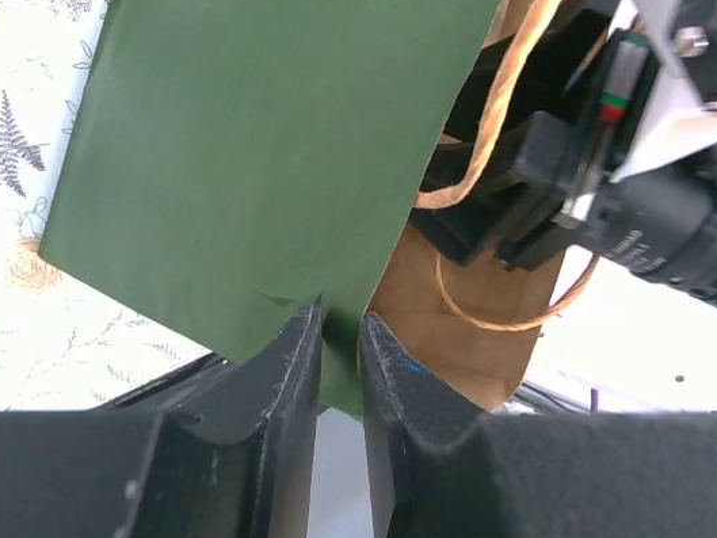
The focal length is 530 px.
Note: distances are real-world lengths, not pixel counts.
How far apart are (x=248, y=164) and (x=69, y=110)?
197 millimetres

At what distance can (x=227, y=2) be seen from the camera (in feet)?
0.721

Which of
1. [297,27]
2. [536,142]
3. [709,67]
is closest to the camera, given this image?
[709,67]

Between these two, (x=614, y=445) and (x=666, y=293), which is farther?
(x=666, y=293)

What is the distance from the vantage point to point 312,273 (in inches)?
6.39

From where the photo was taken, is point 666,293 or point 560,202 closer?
point 560,202

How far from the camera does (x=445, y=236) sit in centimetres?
23.1

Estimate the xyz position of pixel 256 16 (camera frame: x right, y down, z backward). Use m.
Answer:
(-0.040, -0.099, -0.204)

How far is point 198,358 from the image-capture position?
438 mm

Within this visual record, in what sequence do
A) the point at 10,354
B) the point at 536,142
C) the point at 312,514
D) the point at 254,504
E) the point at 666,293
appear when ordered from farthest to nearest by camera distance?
the point at 666,293 > the point at 312,514 > the point at 10,354 > the point at 536,142 > the point at 254,504

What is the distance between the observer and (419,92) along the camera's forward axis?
147 millimetres

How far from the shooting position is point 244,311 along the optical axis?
182 millimetres

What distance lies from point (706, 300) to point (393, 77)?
14.0 centimetres

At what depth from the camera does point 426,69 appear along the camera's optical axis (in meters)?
0.147

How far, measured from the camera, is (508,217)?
0.617ft

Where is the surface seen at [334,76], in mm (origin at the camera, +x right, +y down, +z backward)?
(-8, -62, -169)

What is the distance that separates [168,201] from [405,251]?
11.3cm

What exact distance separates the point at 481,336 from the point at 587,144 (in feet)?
0.377

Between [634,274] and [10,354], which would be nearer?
[634,274]

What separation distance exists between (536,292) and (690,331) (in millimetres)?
608

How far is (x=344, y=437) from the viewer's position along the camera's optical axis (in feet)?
2.080

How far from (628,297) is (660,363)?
0.324ft

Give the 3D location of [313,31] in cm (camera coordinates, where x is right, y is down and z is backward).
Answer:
(-1.5, -8.1, -18.0)
